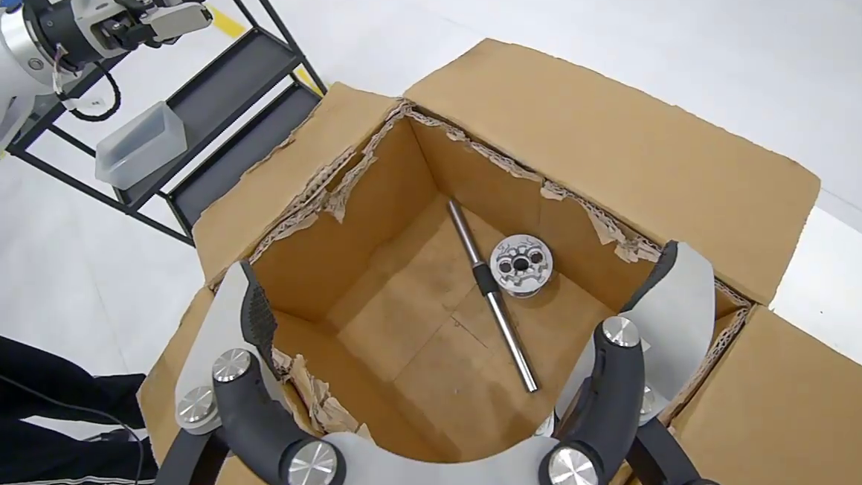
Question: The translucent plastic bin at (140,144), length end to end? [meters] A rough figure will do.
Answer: 0.30 m

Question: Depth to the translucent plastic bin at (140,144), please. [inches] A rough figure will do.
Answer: 44 in

